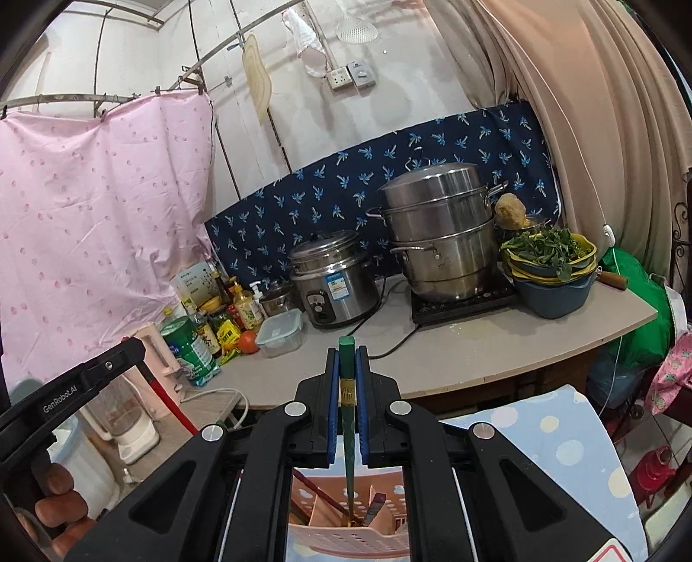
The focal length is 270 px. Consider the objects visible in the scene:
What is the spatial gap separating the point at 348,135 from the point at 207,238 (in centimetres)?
78.1

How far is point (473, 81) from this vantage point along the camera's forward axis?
708 millimetres

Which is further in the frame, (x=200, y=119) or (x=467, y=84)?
(x=200, y=119)

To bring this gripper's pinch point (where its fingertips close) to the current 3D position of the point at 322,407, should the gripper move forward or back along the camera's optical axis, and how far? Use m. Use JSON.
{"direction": "back", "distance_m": 0.047}

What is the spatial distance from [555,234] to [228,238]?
1.195 m

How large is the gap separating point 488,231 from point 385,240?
464 millimetres

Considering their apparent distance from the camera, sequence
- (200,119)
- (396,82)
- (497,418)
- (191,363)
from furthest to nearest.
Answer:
(200,119), (396,82), (191,363), (497,418)

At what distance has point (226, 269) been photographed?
1169mm

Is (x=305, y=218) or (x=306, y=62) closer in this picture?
(x=306, y=62)

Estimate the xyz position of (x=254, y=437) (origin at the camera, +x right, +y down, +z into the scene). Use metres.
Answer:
(-0.026, 0.041, 0.063)

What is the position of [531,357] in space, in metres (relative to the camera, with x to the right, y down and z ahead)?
(0.353, 0.129, 0.417)

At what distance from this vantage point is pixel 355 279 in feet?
2.569

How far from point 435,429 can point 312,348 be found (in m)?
0.720

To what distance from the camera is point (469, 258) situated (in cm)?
57.5

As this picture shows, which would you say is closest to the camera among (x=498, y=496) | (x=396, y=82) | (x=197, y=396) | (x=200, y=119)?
(x=498, y=496)

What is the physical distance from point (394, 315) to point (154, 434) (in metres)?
0.748

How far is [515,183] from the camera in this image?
0.727 metres

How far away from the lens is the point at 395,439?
2.70 inches

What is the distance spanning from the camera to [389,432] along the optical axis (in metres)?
0.071

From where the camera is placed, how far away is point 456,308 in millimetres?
616

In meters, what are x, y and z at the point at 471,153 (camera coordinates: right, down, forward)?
(0.437, -0.484, 0.786)

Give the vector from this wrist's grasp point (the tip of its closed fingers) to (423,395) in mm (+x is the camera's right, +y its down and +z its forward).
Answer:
(141, 162, 338)

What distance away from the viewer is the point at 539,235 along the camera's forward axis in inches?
17.85

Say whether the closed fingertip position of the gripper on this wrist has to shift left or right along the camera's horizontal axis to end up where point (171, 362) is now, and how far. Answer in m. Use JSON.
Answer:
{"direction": "left", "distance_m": 0.479}

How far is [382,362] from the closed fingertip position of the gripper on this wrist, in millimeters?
484

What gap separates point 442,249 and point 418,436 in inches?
21.92
